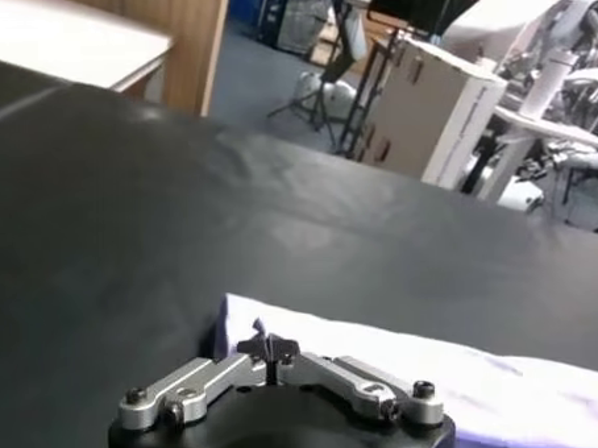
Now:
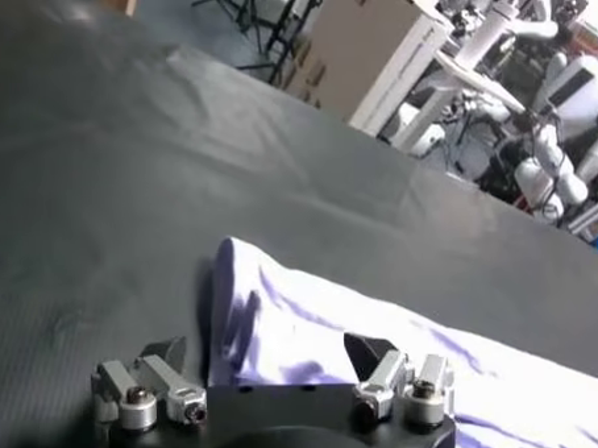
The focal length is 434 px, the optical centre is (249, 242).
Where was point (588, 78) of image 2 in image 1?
out of view
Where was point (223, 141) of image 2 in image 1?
[260, 188]
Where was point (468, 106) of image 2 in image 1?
[557, 158]
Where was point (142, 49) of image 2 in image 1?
[197, 132]
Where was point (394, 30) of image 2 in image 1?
[447, 97]
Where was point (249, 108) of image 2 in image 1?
[287, 165]
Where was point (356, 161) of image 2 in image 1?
[392, 197]
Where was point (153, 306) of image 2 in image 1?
[188, 294]
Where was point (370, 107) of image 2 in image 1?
[439, 166]
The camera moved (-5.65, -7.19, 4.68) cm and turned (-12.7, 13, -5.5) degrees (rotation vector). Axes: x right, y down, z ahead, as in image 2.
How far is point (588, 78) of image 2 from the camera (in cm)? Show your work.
Same point in image 1: out of view, so can't triangulate
Depth by eye ≈ 170.9 cm
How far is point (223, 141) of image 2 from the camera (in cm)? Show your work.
Same point in image 1: (260, 188)
Lens distortion: small
Without the rotation = (260, 188) rotated by (12.7, -13, 5.5) degrees = (168, 80)
Parallax in y = 80 - 141 = -61 px
Pixels from centre = 80 - 242 = -162 px
Depth = (focal length · move down - pixels from centre · move ahead) / parallax = (434 · (-7.19) - (-162) · 4.68) / (-61) = (-3120.46 - (-758.16)) / (-61) = -2362.3 / (-61) = 38.7 cm
